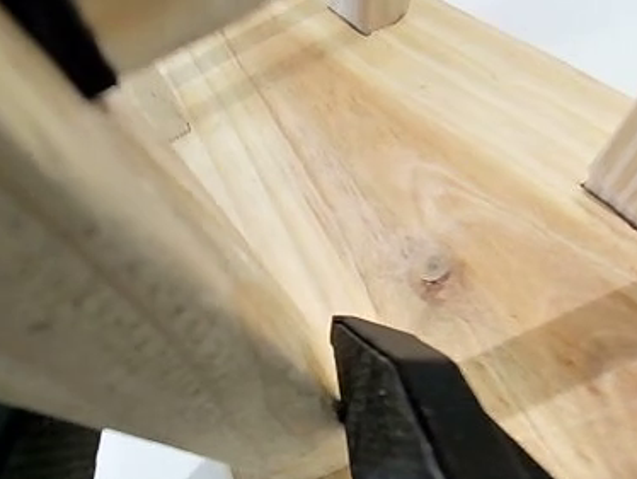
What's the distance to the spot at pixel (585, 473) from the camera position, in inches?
4.2 inches
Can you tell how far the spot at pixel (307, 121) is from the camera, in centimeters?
19.8 centimeters
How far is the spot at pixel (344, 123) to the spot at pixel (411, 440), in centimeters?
14.5 centimeters
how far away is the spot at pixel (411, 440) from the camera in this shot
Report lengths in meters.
0.063 meters
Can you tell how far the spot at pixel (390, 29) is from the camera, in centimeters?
24.0 centimeters
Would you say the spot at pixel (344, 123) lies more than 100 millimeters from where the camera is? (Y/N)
Y
